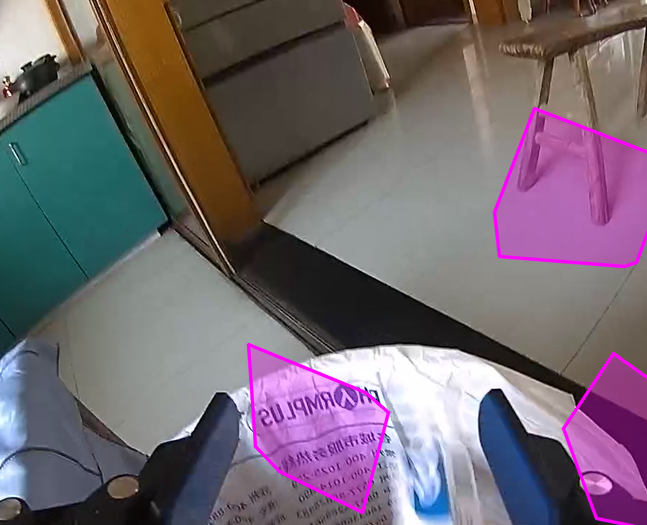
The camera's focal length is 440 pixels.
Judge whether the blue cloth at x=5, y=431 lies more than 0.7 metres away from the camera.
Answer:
No
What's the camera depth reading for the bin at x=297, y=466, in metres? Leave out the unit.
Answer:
0.28
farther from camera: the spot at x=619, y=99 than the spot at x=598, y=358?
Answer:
Yes
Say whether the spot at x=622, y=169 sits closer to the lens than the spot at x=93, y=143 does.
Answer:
Yes
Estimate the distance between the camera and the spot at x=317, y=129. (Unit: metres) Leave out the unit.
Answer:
1.85
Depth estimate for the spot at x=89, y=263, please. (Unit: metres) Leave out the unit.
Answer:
1.62
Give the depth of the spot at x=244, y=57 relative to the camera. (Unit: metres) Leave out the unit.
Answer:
1.55
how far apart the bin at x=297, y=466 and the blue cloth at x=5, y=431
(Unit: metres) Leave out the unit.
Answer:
0.27
